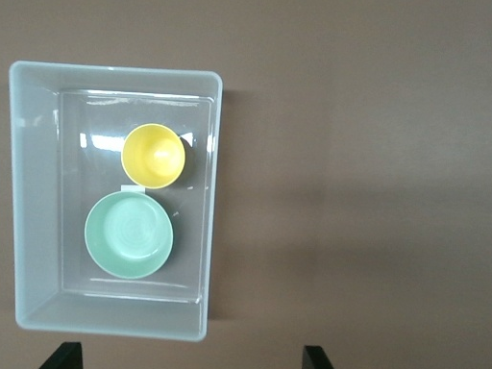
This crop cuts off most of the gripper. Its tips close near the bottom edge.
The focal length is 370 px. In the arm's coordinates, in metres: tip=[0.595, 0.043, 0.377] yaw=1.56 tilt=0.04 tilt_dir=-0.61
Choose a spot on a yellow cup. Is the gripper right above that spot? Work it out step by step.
Yellow cup: pixel (153, 156)
Going straight down, the gripper lands at: (216, 235)
Offset right in the image ≈ -0.087 m
Offset up in the image ≈ 0.115 m
Image right, in the arm's axes = (cos(yaw), sin(yaw)) = (cos(1.56), sin(1.56)) = (0.011, 1.000)
Image up, in the arm's axes = (-sin(yaw), cos(yaw)) = (-1.000, 0.011)
Move = offset right * image right + offset up * image up = -0.087 * (0.011, 1.000) + 0.115 * (-1.000, 0.011) = (-0.116, -0.086) m
New position = tip + move = (0.595, 0.043) + (-0.116, -0.086) = (0.479, -0.043) m
Distance to move = sqrt((-0.116)^2 + (-0.086)^2) = 0.144 m
Lined up (within 0.02 m)? 0.144 >= 0.02, so no
